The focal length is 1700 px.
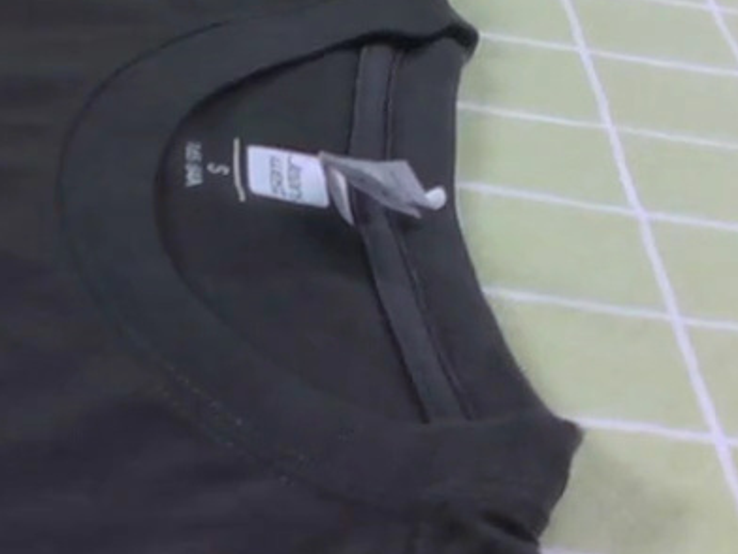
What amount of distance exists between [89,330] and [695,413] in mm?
134

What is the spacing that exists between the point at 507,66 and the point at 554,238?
0.079 meters

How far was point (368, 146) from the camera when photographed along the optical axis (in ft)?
1.425

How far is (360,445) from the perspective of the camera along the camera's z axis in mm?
347

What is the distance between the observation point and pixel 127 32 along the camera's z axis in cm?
44.7

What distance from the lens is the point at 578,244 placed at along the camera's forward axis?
42.3cm

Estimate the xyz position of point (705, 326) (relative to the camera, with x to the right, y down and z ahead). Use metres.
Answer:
(0.078, 0.012, 0.410)

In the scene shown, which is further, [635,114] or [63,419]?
[635,114]

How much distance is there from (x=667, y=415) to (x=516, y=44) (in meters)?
0.152

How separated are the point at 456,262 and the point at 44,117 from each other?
4.14 inches

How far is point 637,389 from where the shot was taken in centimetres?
38.5

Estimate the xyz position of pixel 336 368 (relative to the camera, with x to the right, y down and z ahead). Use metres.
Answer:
(-0.007, 0.019, 0.364)

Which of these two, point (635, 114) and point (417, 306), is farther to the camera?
point (635, 114)

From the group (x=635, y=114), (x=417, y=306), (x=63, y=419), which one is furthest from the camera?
(x=635, y=114)

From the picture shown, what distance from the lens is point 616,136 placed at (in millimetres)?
468

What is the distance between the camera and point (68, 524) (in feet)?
1.021

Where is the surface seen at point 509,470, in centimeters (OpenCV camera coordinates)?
(2.8, 3.9, 35.0)

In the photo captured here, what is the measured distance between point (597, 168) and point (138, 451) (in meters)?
0.173

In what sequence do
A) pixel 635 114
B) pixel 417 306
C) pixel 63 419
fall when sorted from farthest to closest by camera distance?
1. pixel 635 114
2. pixel 417 306
3. pixel 63 419

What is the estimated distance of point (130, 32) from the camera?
0.448 metres

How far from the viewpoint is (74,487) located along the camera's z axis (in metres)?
0.318

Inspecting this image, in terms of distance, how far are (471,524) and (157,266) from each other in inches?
3.62
